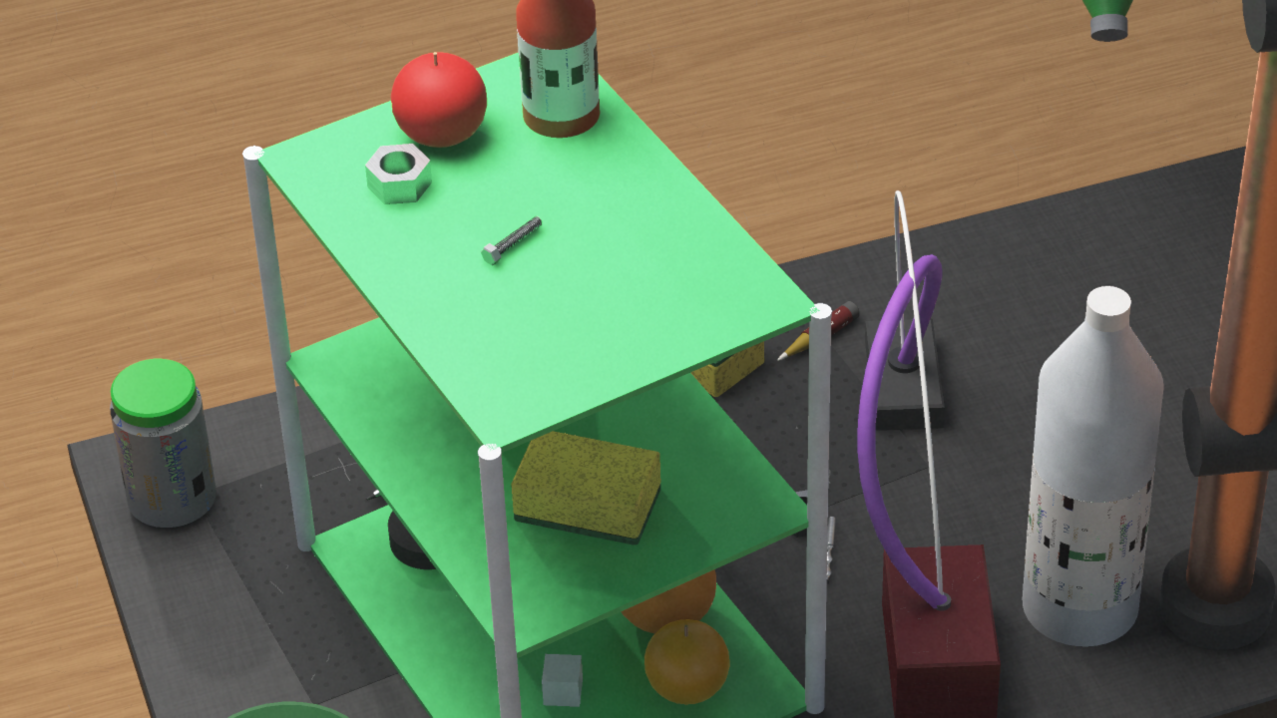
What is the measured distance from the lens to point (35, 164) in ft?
13.60

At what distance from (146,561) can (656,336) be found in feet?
1.95

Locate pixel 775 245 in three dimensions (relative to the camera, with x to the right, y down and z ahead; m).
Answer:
(0.163, -0.135, 3.998)

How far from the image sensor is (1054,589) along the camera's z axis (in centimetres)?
248.6

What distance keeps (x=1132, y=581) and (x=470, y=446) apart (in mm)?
504

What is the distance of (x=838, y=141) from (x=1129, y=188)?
1260mm

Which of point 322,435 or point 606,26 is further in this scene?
point 606,26

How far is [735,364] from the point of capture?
2713 mm

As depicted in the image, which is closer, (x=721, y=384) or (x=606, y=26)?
(x=721, y=384)

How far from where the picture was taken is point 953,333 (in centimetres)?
276.8

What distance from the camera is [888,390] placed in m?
2.68

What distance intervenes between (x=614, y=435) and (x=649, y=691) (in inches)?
8.26

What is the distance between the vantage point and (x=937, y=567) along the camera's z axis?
2.44 metres

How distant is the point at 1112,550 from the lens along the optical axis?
8.028 ft

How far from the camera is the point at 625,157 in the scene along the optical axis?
7.629ft

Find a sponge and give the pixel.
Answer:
[587, 487]

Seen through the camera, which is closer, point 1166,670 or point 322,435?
point 1166,670

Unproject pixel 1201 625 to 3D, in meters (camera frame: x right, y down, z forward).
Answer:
(0.418, 0.198, 2.491)

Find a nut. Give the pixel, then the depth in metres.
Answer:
(394, 165), 2.313 metres
